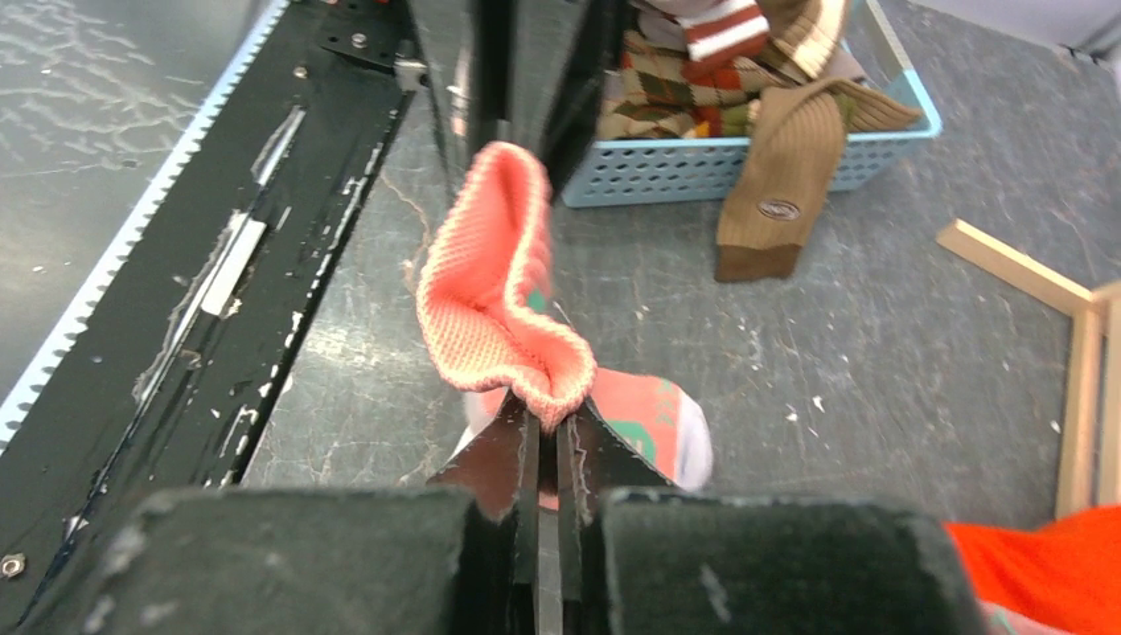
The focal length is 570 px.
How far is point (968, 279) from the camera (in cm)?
48.2
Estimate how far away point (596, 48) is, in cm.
17.2
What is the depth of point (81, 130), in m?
0.38
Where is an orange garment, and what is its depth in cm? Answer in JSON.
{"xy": [500, 344], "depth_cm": 12.7}
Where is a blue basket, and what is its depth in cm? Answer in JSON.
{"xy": [666, 171], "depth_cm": 40.2}
